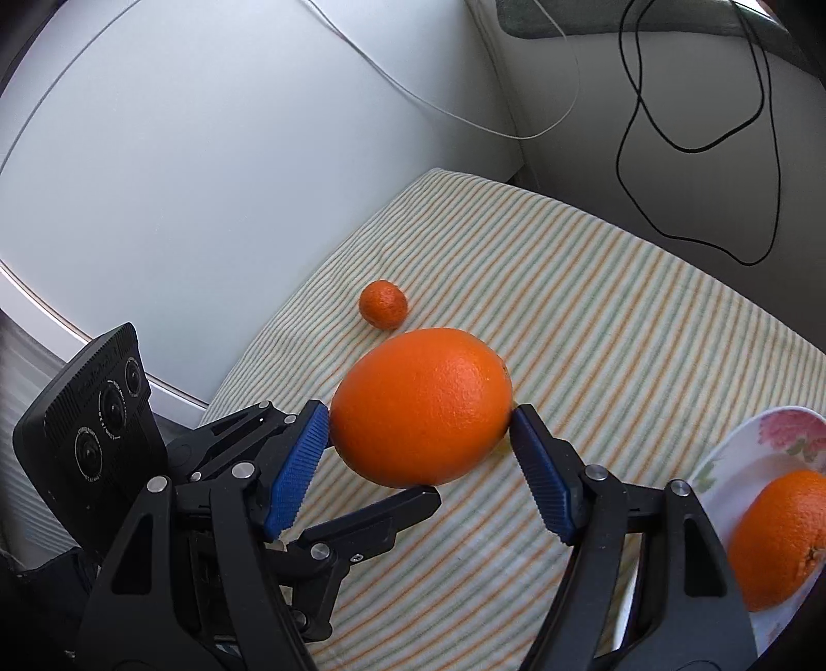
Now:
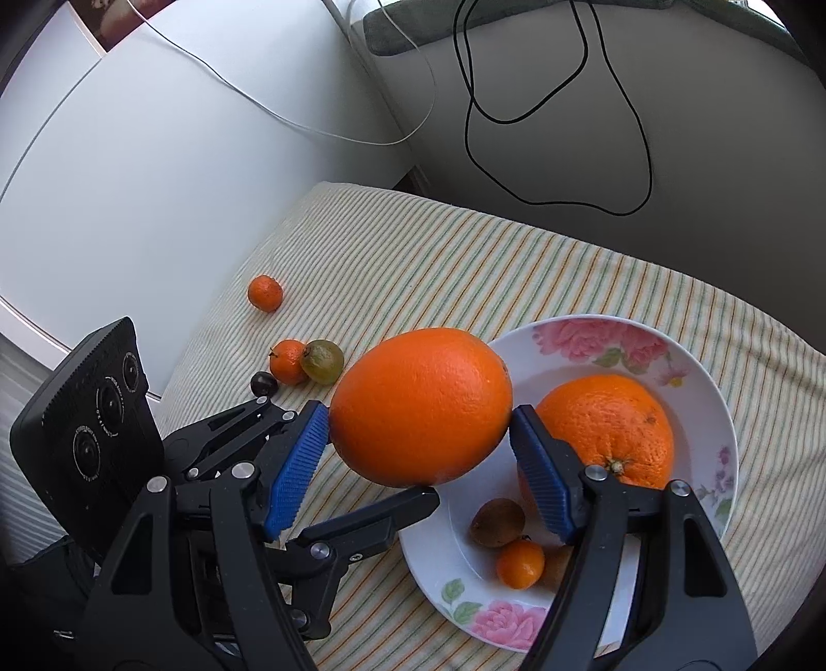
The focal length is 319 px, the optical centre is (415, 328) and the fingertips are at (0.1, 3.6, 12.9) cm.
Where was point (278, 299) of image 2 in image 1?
[404, 315]
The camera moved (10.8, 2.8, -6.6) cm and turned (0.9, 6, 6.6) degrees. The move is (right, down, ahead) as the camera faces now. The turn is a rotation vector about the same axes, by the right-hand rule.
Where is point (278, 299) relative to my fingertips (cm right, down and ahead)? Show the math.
Same point in image 1: (404, 315)
Lens distortion: too large to triangulate
Depth ≈ 31.0 cm
Right of the camera ≈ -14.2 cm
Down from the camera ≈ -3.1 cm
Offset = (right, down, depth) − fingertips = (-14.2, -3.1, 31.0) − (0.1, 3.6, 12.9) = (-14.3, -6.7, 18.1) cm
Between the fingers? no
